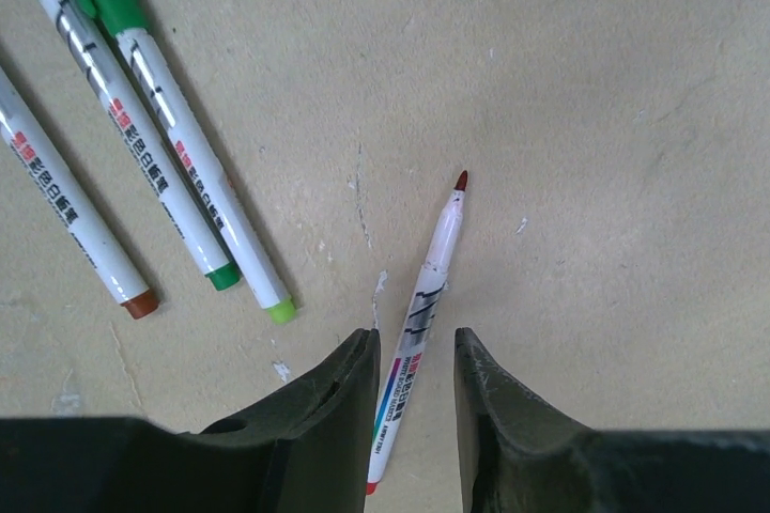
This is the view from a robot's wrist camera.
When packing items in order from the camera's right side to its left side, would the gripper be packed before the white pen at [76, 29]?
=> yes
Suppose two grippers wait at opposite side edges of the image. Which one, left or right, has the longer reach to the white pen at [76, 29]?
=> right
